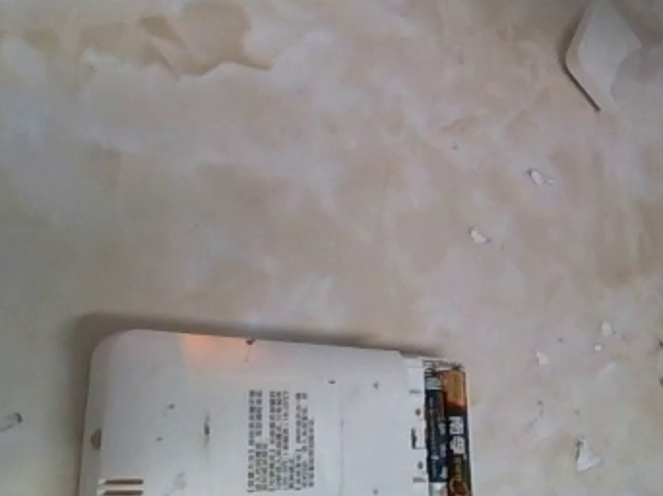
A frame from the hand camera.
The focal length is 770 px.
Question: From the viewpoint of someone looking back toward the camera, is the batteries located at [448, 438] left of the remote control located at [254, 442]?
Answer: yes

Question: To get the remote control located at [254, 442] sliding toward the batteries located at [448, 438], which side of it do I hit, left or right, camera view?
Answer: left

